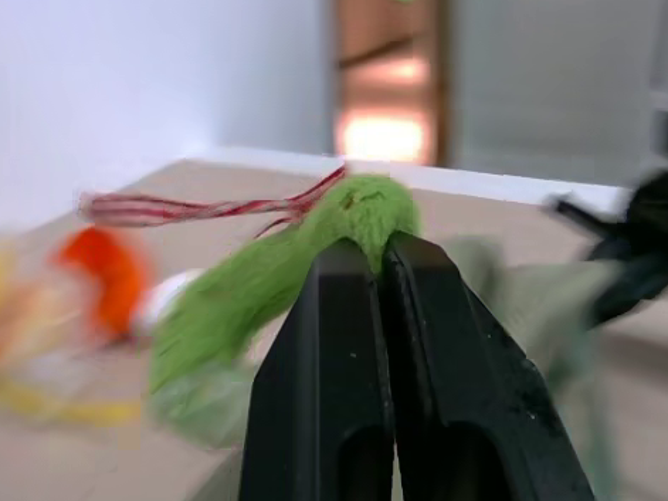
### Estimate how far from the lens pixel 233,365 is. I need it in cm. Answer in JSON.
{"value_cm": 12.0}

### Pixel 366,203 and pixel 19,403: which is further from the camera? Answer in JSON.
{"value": "pixel 19,403"}

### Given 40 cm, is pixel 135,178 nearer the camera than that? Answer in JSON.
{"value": false}

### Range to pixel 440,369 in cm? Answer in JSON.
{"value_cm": 6.5}

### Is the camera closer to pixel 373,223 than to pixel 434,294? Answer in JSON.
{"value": false}

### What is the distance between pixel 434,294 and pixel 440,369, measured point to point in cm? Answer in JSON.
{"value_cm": 1.3}

